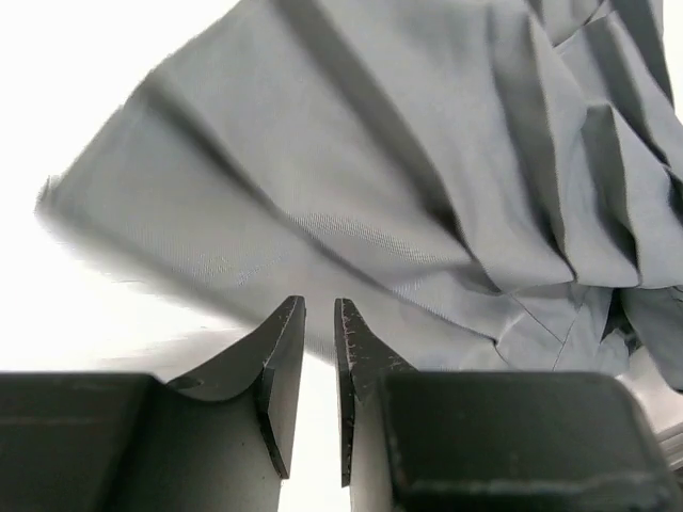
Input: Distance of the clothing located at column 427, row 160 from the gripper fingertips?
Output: Approx. 4in
